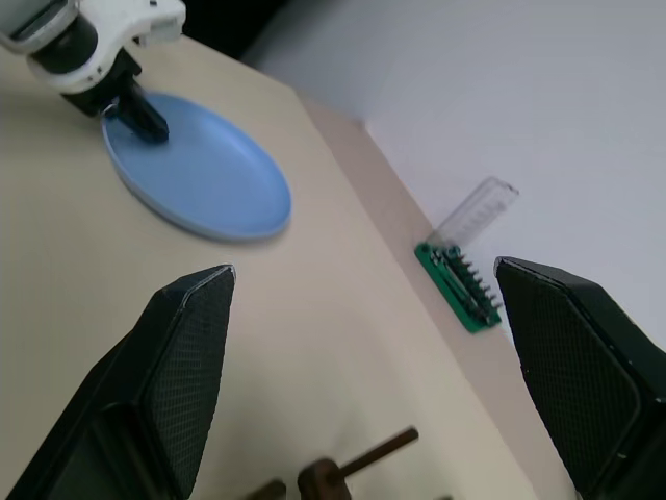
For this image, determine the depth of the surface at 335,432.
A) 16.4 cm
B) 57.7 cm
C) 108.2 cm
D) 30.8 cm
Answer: D
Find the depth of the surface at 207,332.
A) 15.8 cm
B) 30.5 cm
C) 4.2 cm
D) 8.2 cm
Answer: D
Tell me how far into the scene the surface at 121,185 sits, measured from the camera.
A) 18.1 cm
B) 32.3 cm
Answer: B
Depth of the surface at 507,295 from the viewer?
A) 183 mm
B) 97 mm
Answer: B
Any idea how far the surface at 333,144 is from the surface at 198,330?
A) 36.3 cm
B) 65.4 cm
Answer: B
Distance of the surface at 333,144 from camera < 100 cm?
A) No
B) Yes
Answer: B
